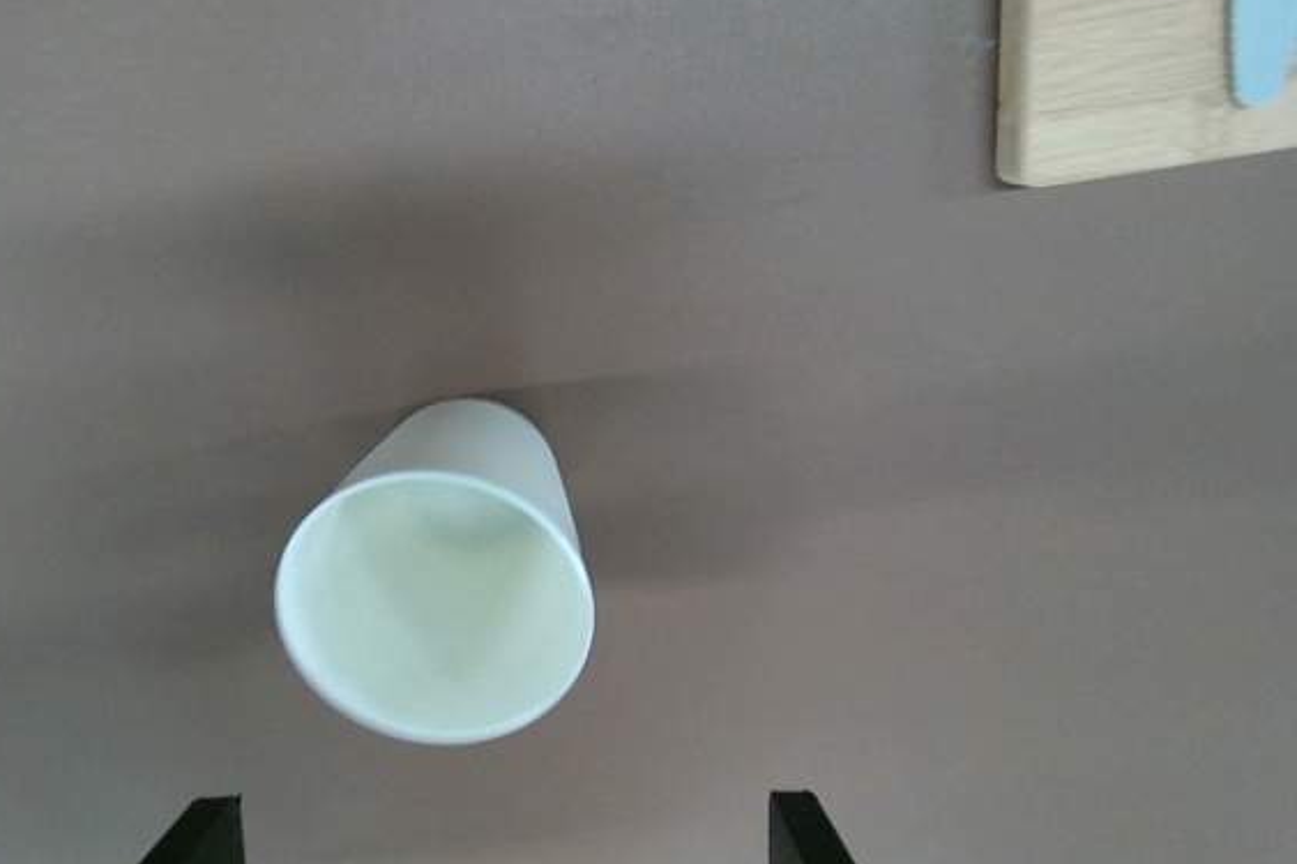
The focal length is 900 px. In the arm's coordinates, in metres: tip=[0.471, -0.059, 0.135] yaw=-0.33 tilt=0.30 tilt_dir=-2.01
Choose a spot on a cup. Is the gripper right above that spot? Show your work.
Cup: at (454, 634)
Where the gripper would land: (536, 530)
Offset right in the picture ≈ -0.022 m
Offset up in the picture ≈ -0.019 m
Picture right, in the arm's axes = (cos(yaw), sin(yaw)) = (cos(-0.33), sin(-0.33)) = (0.946, -0.324)
Picture up, in the arm's axes = (-sin(yaw), cos(yaw)) = (0.324, 0.946)
Move = offset right · picture right + offset up · picture up = -0.022 · (0.946, -0.324) + (-0.019) · (0.324, 0.946) = (-0.027, -0.011) m
Target = tip + move = (0.471, -0.059) + (-0.027, -0.011) = (0.444, -0.070) m
Length of the move = √((-0.027)² + (-0.011)²) = 0.029 m
Lined up (within 0.02 m)? 0.029 ≥ 0.02, so no
